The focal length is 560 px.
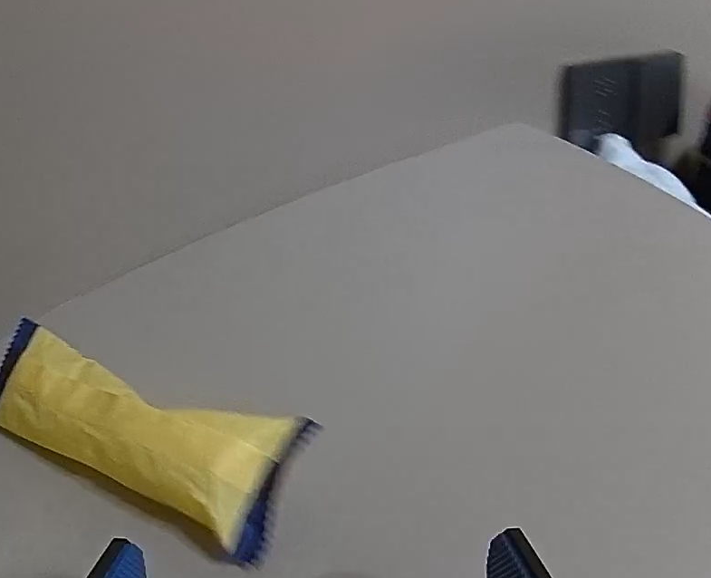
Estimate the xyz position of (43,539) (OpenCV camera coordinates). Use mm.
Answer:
(-109, 83, 156)

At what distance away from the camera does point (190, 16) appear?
23.6 cm

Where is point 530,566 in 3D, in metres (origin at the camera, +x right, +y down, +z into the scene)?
(0.034, 0.050, 0.091)

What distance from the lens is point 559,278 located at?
0.236 metres

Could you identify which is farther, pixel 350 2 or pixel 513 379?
pixel 350 2

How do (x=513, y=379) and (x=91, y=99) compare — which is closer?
(x=513, y=379)

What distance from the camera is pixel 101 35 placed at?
0.715 feet

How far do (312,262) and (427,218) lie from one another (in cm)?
6.5

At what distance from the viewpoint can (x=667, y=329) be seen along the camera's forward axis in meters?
0.205

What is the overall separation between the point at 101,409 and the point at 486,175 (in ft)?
0.796

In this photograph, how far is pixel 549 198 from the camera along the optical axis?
0.952ft

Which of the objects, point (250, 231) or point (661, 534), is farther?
point (250, 231)

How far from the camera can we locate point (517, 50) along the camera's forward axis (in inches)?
13.51

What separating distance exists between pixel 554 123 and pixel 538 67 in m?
0.052

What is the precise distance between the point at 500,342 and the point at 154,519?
5.54 inches

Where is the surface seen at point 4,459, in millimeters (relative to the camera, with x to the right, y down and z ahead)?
(-144, 64, 187)

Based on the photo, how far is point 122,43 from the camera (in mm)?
226

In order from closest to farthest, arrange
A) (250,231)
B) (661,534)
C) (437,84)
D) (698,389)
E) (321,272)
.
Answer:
(661,534) < (698,389) < (321,272) < (250,231) < (437,84)

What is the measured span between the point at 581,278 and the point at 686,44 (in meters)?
0.374

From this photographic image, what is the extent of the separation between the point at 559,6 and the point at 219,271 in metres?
0.295

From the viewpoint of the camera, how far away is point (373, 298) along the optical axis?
23.6 cm

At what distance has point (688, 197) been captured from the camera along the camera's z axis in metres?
0.390

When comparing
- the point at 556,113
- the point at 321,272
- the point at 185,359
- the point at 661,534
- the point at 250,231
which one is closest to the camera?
the point at 661,534
